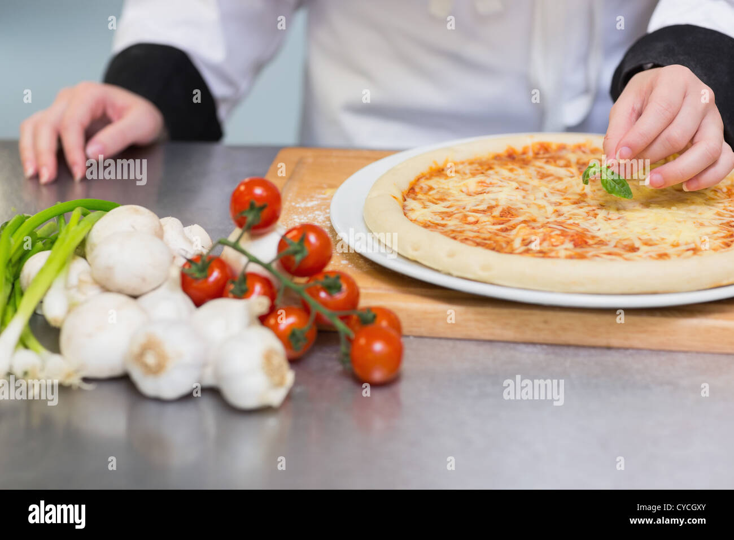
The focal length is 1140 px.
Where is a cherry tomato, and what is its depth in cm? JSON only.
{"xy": [376, 354], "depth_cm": 64.3}
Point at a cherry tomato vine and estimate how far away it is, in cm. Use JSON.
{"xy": [314, 295], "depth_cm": 68.1}
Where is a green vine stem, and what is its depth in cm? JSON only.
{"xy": [293, 286], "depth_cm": 63.9}
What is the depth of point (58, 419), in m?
0.637
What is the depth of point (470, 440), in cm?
62.3
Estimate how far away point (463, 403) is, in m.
0.653
